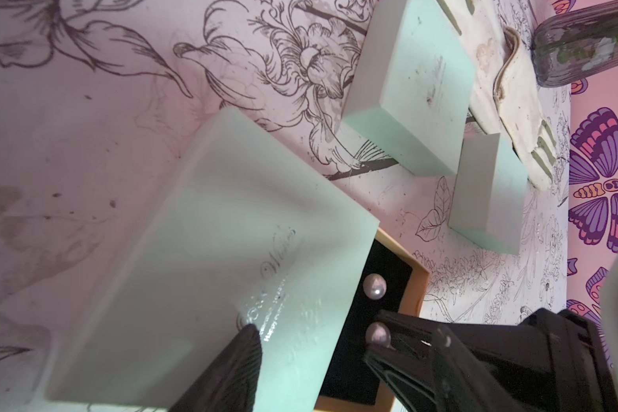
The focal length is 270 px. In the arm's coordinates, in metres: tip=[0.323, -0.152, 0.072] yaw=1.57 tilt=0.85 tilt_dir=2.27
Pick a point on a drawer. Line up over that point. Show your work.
Drawer: pixel (355, 408)
Going straight down, the gripper lands at: (306, 316)
Offset right in the image ≈ 0.039 m
Offset up in the image ≈ -0.061 m
Image right, in the arm's axes = (cos(yaw), sin(yaw)) = (cos(1.57), sin(1.57)) = (0.001, 1.000)
Image up, in the arm's axes = (-sin(yaw), cos(yaw)) = (-1.000, 0.001)
Move = offset right * image right + offset up * image up = 0.039 * (0.001, 1.000) + (-0.061) * (-1.000, 0.001) = (0.061, 0.039) m
Target = tip + move = (0.323, -0.152) + (0.061, 0.039) = (0.384, -0.113) m
Distance to move = sqrt(0.061^2 + 0.039^2) = 0.072 m
Lined up before moving (within 0.02 m)? 0.072 >= 0.02, so no
